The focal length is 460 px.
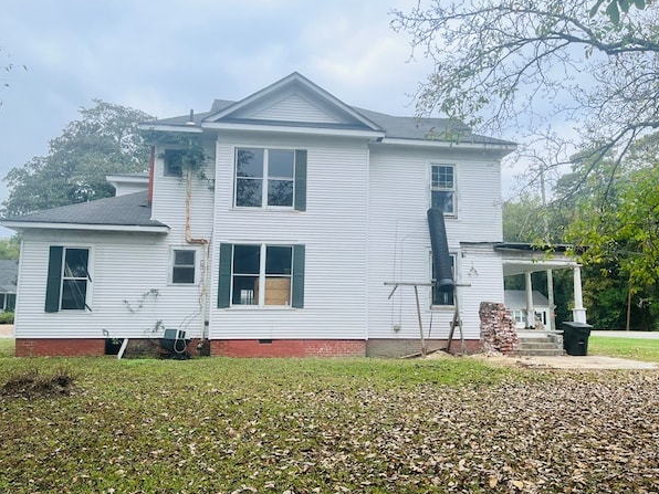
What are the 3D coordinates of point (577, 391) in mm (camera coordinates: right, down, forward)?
(4321, 2521, 7859)

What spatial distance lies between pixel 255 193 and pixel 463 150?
21.6ft

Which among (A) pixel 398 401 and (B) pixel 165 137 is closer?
(A) pixel 398 401

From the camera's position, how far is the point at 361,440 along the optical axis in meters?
5.10

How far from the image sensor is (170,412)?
617 centimetres

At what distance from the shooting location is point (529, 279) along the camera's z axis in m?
16.6

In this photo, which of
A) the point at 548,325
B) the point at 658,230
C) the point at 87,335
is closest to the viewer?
the point at 658,230

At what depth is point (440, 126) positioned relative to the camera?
53.3 feet

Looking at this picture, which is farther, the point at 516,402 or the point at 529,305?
the point at 529,305

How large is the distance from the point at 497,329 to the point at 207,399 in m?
8.91

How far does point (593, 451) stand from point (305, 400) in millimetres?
3824

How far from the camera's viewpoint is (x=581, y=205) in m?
6.10

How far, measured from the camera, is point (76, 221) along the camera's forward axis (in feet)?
40.7

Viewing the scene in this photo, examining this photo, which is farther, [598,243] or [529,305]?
[529,305]

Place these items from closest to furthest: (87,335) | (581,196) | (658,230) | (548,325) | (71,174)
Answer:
(658,230)
(581,196)
(87,335)
(548,325)
(71,174)

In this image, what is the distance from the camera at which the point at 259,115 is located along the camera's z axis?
518 inches

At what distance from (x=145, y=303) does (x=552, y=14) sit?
11.6 meters

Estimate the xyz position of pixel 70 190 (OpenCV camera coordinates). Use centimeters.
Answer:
(-1967, -428, 3476)

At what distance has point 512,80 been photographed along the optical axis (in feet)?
20.3

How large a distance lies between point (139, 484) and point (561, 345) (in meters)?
12.6

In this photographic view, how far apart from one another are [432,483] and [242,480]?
1702 mm

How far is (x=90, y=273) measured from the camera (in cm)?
1259

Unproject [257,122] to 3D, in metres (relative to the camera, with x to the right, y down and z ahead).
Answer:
(-2.04, -3.53, 12.90)
